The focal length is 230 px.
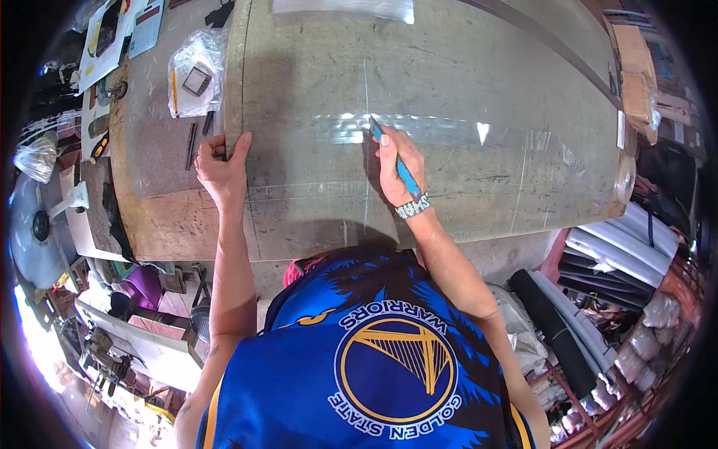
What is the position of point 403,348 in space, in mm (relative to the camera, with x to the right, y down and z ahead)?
(35, 110, 176)

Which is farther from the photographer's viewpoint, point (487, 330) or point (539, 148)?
point (539, 148)

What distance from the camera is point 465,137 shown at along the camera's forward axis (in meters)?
0.407

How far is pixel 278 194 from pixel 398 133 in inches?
8.86

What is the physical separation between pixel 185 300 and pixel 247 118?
6.167ft

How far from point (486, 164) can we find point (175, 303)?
2265 millimetres

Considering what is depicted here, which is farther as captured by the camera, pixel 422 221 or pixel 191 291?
pixel 191 291

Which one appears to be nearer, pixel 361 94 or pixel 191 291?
pixel 361 94

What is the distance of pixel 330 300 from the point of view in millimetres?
276

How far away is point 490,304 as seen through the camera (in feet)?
1.009

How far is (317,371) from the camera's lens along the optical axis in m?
0.157

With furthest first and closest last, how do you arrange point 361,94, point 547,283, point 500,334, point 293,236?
point 547,283 > point 293,236 > point 361,94 > point 500,334

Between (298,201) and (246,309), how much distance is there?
0.680 ft

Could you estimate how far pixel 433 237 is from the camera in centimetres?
34.0

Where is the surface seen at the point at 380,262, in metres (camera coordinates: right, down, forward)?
(0.025, 0.059, 0.330)

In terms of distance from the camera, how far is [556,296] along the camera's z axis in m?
1.551

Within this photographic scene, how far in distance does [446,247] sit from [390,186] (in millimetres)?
127

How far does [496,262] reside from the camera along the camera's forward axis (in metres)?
1.727

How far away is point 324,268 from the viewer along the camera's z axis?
37.2cm

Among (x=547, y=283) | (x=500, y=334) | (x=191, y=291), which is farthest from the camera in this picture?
(x=547, y=283)

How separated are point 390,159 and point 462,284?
0.220 metres

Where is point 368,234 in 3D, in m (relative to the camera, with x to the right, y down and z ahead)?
(0.011, 0.025, 0.445)

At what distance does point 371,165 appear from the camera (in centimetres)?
39.4
